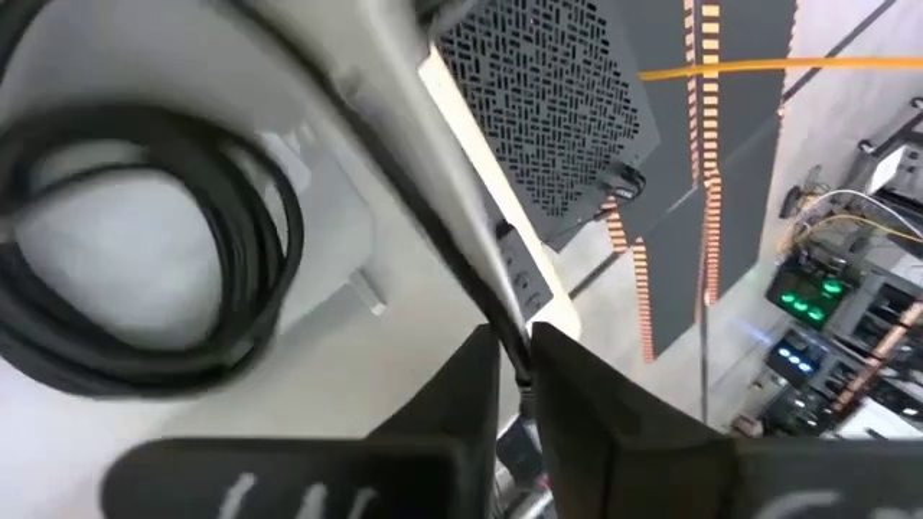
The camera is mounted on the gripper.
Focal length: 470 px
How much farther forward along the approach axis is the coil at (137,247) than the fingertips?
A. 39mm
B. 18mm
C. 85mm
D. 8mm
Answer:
B
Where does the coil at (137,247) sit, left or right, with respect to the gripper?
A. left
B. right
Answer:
A
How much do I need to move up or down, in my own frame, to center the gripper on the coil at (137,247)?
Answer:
up 17mm
